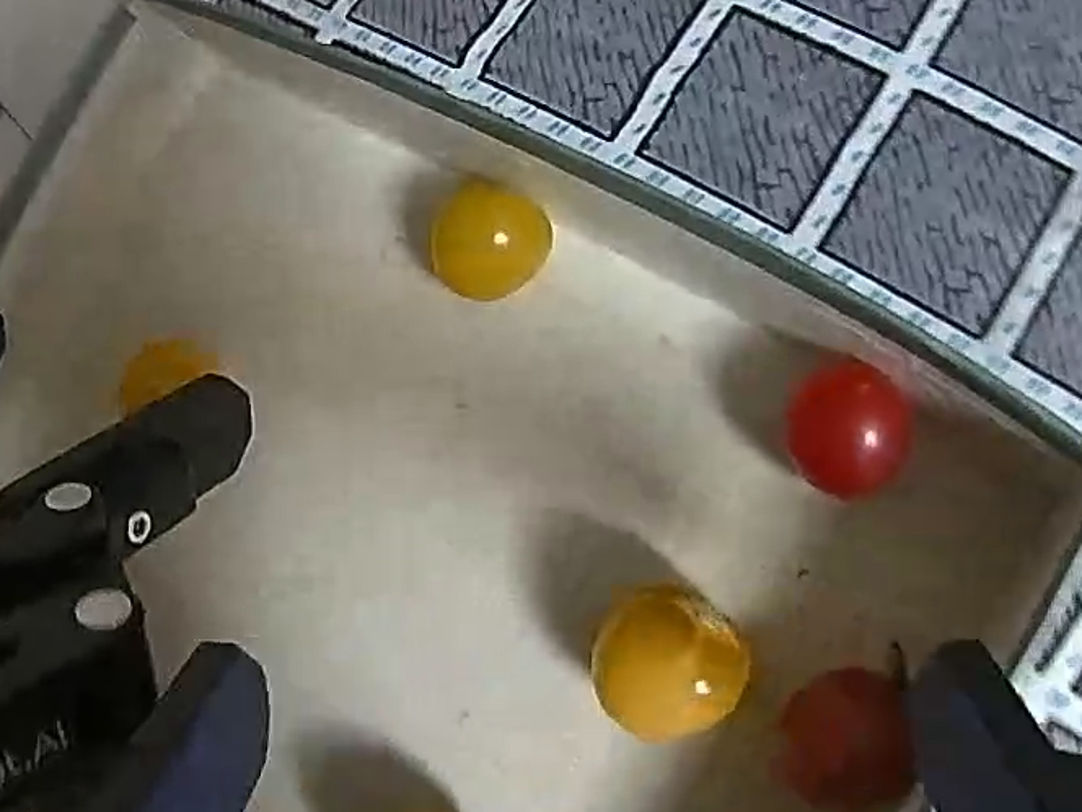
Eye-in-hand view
[request] Planning a pinch grasp on the yellow tomato seen at (670, 662): how wide is it? In inches, please. Return JSON.
[reply] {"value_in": 0.9}
[request] Find the depth of the yellow tomato seen at (670, 662). In inches, please. Return JSON.
[reply] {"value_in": 5.7}
